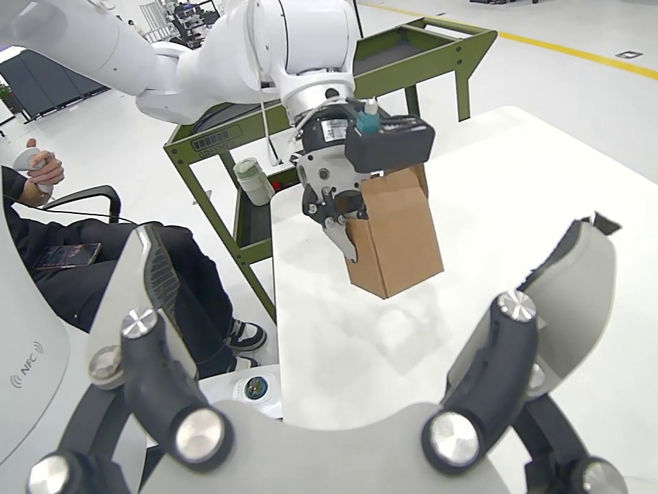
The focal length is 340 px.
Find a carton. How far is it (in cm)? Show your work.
Pixel: (396, 242)
Opposite edges: (351, 241), (433, 225)
Size in pixels = √((433 - 351)² + (241 - 225)²) = 84 px
Physical size ≈ 8.5 cm
Distance from the camera = focal length · physical size / size in pixels = 340 · 8.5 / 84 = 34.4 cm
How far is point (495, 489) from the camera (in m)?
0.050
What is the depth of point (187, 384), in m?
0.069
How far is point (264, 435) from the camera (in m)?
0.061
